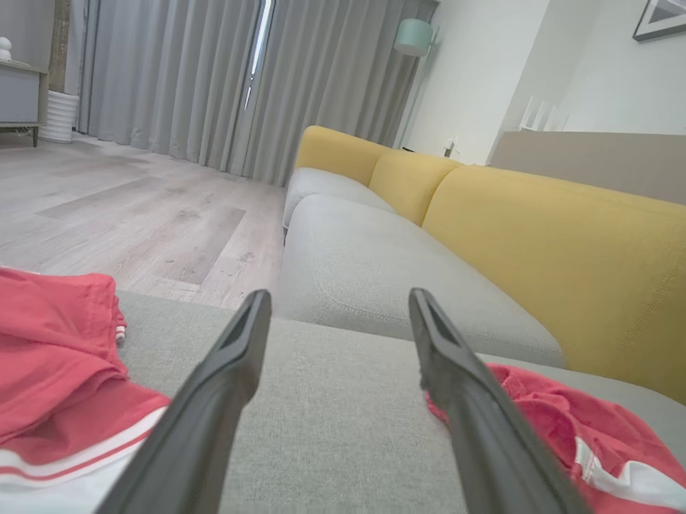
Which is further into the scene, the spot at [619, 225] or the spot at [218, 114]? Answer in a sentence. I'd go with the spot at [218, 114].
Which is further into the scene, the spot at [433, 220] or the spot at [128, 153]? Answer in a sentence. I'd go with the spot at [128, 153].
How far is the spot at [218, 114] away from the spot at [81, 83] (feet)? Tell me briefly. 3.9 feet or so.
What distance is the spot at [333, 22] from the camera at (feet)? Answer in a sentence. That's 10.5 feet.
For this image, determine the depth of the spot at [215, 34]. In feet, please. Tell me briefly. Around 10.2 feet.
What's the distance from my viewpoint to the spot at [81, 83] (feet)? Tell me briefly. 9.9 feet.
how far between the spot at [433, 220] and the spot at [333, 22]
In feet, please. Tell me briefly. 8.5 feet
